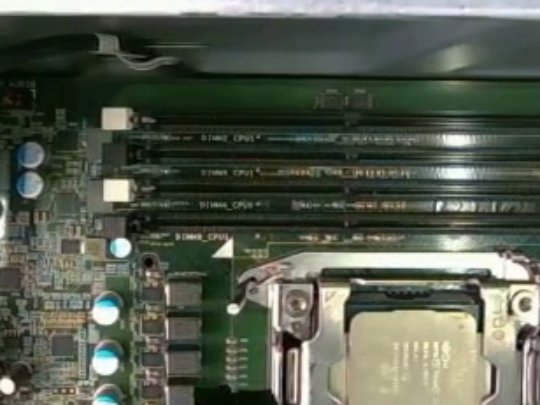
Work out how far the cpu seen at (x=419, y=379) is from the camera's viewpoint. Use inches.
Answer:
About 8.6 inches.
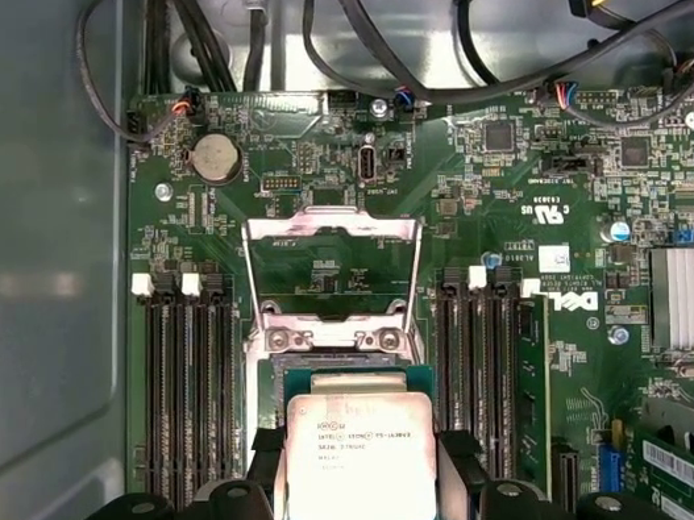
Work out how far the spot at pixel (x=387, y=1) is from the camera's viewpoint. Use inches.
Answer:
About 9.5 inches.
